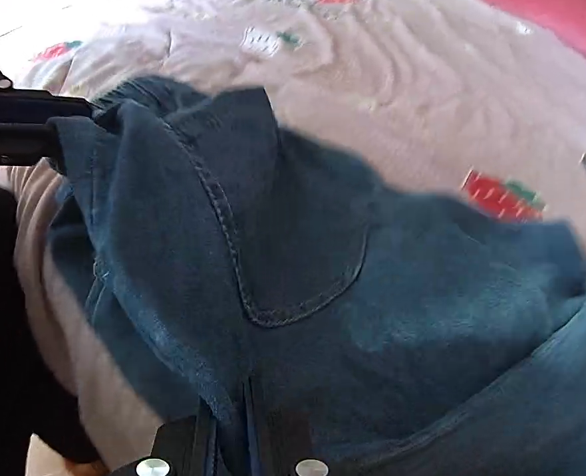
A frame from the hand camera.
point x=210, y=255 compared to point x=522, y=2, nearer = point x=210, y=255
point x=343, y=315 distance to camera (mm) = 153
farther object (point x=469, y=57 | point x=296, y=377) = point x=469, y=57
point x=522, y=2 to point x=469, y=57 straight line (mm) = 341
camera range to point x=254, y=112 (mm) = 198
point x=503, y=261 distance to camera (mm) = 175
